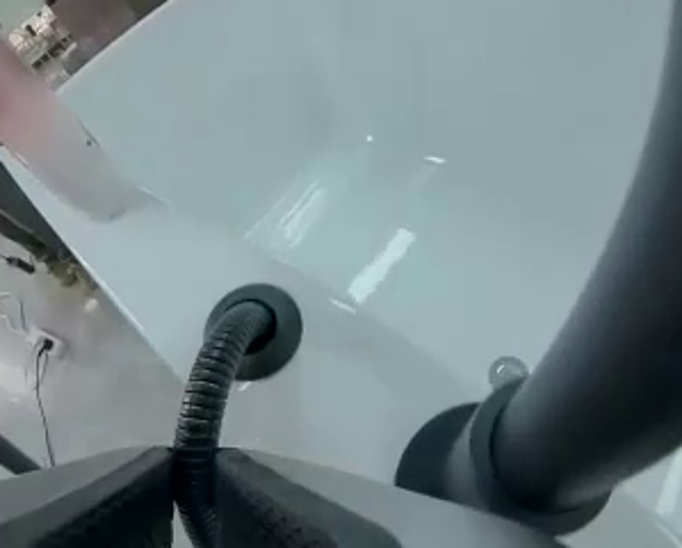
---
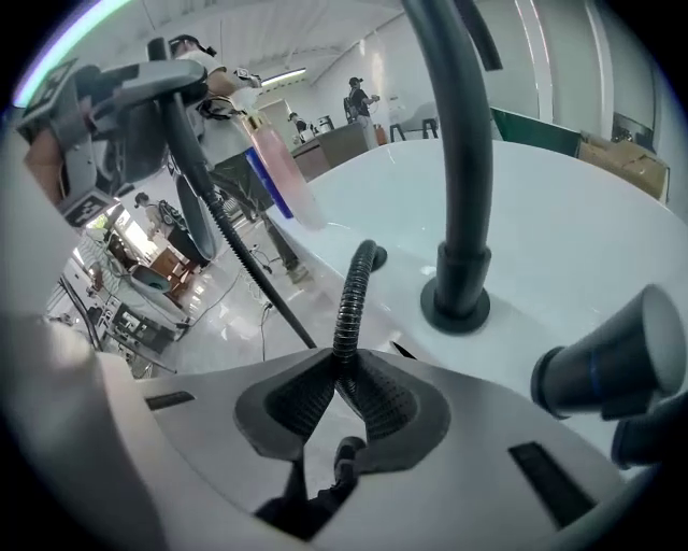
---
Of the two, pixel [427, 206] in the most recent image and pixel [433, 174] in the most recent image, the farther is pixel [427, 206] in the most recent image.
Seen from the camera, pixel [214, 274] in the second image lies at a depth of 2090 mm.
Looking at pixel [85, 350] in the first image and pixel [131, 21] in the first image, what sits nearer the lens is pixel [85, 350] in the first image.
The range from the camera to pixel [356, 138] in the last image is 1247 mm.
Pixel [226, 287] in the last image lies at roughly 1638 mm from the camera.
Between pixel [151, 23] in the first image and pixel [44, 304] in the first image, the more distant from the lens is pixel [44, 304] in the first image.
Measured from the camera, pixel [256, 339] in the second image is 980 mm away.
